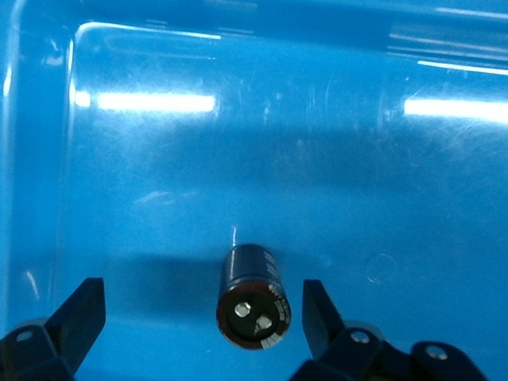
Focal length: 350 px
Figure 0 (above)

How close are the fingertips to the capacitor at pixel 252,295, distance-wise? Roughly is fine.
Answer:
About 3 cm.
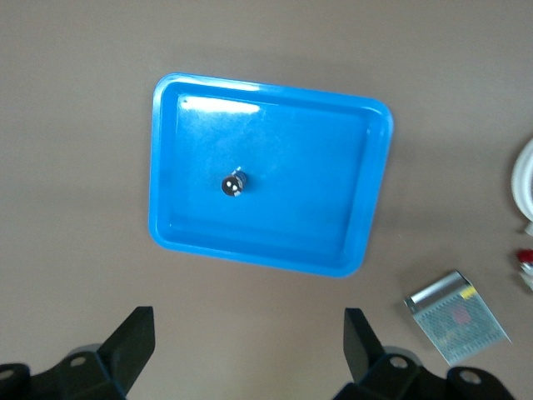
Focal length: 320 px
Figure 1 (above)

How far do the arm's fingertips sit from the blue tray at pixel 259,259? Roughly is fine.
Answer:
Approximately 34 cm.
